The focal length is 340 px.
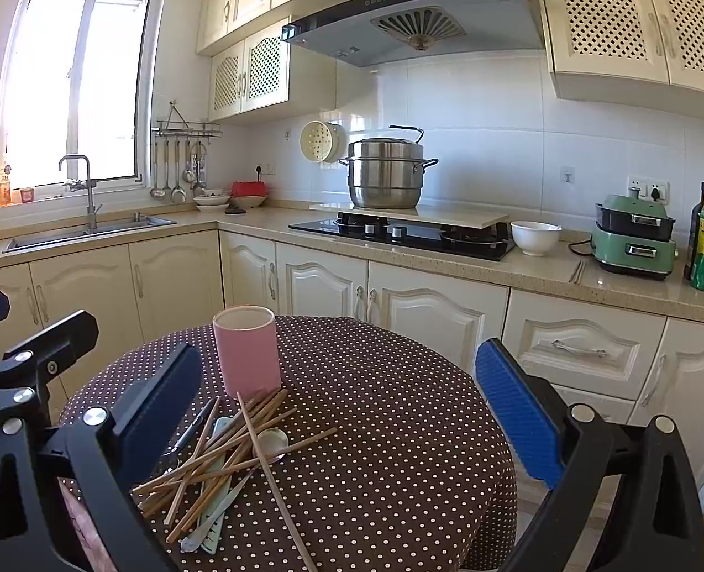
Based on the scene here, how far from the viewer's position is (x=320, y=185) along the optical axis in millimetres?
1751

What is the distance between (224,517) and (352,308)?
2.683 ft

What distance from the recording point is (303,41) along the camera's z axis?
1.048 meters

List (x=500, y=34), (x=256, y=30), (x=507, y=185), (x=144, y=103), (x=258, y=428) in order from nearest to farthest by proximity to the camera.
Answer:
(x=258, y=428)
(x=500, y=34)
(x=507, y=185)
(x=256, y=30)
(x=144, y=103)

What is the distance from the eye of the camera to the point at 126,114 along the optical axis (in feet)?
4.709

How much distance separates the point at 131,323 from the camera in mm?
1165

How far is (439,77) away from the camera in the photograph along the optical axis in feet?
3.904

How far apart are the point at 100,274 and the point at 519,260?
4.545 feet

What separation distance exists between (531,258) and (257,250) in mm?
956

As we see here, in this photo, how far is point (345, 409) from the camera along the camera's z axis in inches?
16.38

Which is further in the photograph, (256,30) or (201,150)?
(201,150)

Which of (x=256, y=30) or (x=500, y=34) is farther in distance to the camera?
(x=256, y=30)

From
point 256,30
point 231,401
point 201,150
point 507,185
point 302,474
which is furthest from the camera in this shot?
point 201,150

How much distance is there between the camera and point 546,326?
0.686 metres

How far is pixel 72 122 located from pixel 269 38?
3.728ft

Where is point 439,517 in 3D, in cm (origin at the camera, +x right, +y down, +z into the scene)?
(8.0, 21.4, 25.3)

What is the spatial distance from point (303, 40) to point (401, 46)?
0.402m

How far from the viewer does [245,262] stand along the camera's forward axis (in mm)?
1339

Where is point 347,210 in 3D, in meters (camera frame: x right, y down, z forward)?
(-0.014, -0.258, 1.154)

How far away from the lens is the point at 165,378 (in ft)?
0.273

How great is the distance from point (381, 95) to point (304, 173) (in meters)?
0.628

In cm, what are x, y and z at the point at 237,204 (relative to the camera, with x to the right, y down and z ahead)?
(-65.8, -46.0, 184.9)

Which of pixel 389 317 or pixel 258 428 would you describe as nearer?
pixel 258 428
